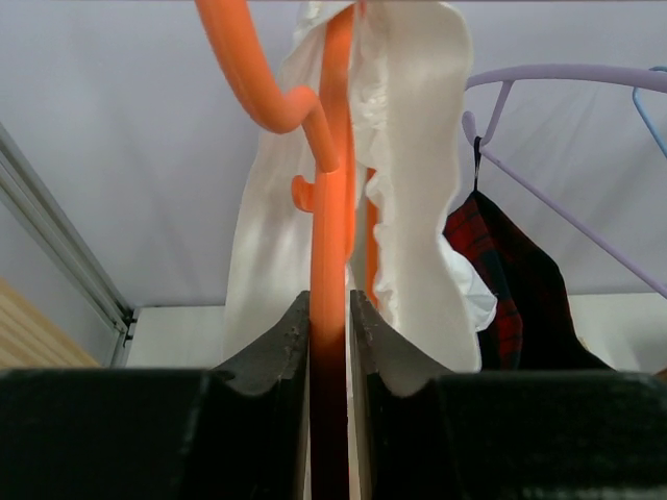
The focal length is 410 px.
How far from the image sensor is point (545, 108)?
406 millimetres

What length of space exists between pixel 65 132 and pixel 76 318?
257mm

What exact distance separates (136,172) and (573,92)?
1.484 ft

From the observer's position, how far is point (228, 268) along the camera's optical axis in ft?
1.89

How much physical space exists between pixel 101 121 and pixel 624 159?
562mm

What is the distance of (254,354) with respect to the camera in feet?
0.29

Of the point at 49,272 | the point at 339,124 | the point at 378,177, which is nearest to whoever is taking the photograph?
the point at 339,124

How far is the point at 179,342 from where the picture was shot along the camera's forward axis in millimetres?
608

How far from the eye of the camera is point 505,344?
0.33m

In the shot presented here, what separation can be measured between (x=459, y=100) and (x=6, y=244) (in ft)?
1.53

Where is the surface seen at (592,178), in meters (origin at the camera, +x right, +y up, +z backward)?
(0.307, 0.090, -0.485)

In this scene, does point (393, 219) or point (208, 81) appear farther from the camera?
point (208, 81)

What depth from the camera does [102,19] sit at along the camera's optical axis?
1.051 ft

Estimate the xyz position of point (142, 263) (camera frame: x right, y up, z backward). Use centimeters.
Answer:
(-26.9, -1.3, -55.8)

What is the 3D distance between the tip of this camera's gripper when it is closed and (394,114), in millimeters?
74

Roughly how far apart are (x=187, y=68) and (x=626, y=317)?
0.73 metres

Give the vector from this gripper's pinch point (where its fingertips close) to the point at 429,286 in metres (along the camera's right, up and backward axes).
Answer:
(0.038, 0.005, -0.010)

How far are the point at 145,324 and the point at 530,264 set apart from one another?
55.0cm

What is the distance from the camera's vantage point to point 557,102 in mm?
400

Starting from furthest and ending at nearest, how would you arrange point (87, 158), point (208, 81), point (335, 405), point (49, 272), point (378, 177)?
point (49, 272) → point (87, 158) → point (208, 81) → point (378, 177) → point (335, 405)

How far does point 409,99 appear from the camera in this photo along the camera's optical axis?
0.15 meters

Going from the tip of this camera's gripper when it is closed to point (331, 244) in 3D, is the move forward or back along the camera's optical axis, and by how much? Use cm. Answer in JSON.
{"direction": "back", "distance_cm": 2.7}

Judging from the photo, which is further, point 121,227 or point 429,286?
point 121,227

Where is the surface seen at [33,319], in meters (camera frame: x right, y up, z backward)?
(-0.148, -0.032, -0.197)

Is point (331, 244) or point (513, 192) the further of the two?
point (513, 192)

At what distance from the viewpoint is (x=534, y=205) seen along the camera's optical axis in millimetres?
519

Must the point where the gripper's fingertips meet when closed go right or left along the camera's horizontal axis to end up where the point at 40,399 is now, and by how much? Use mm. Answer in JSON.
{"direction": "left", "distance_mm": 23}
